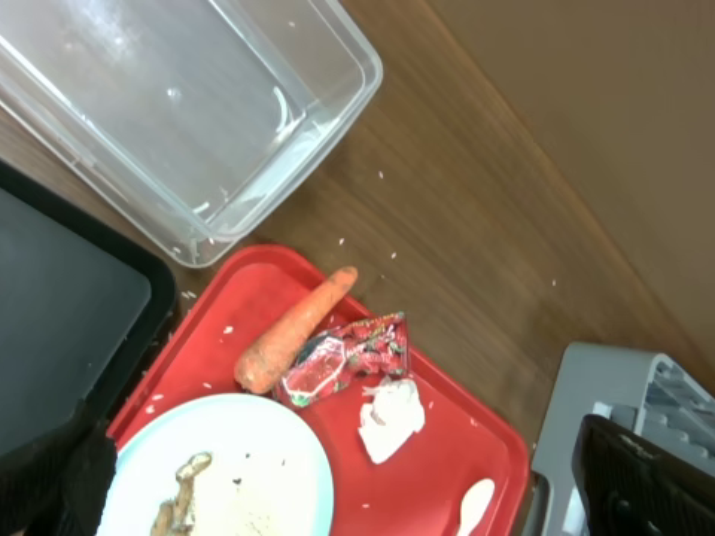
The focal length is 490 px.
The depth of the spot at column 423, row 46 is 20.3 inches.
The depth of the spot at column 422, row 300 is 19.2 inches.
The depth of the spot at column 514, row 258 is 22.4 inches.
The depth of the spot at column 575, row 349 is 23.5 inches.
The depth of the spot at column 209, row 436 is 13.9 inches.
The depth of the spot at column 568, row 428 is 21.7 inches.
